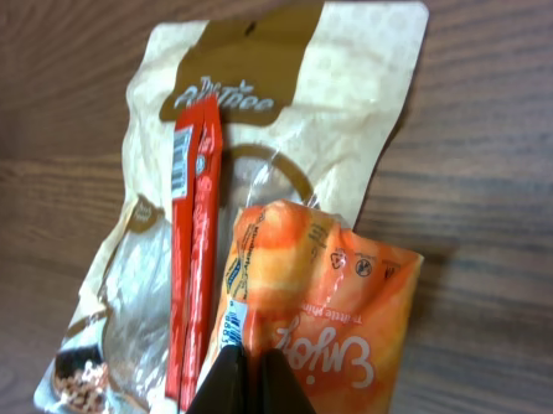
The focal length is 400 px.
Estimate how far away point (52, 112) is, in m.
0.29
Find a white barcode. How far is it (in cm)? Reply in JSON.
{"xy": [182, 135], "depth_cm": 17.7}
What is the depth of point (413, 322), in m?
0.16
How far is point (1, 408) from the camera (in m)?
0.31
